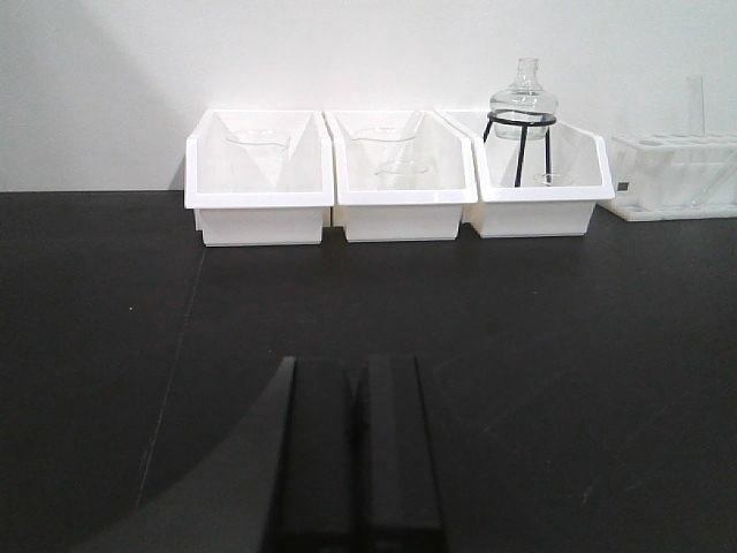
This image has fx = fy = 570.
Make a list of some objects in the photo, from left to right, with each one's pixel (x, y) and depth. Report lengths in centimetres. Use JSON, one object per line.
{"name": "white plastic bin", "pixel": [253, 177], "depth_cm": 76.8}
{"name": "white plastic bin", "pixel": [402, 175], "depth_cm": 75.0}
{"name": "clear glass flask", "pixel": [525, 99], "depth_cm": 65.8}
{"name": "white plastic bin", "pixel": [536, 207], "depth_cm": 64.7}
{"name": "black metal tripod stand", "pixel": [545, 120], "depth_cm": 65.5}
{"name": "white plastic bin", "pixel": [655, 176], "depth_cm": 73.9}

